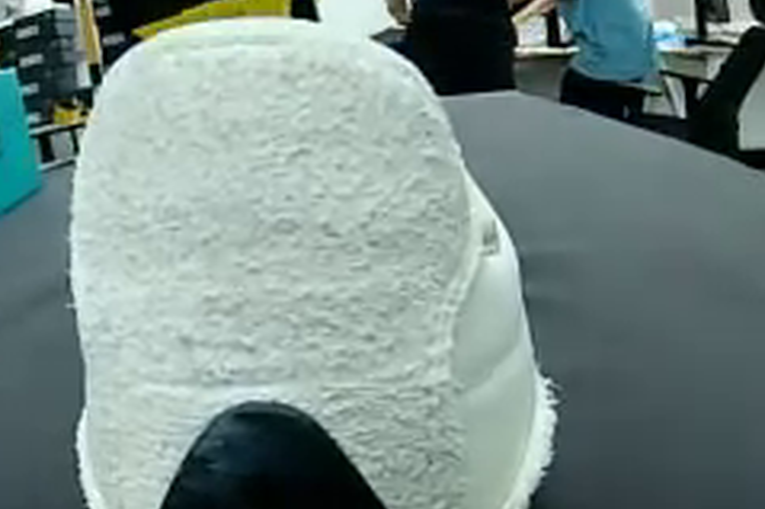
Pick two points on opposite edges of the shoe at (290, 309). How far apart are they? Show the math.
Real size ≈ 7.0 cm
Opposite edges: (71, 273), (535, 351)
Size in pixels = √((535 - 71)² + (351 - 273)²) = 471 px
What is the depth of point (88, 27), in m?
2.216
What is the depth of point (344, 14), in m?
2.988
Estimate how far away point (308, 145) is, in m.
0.083
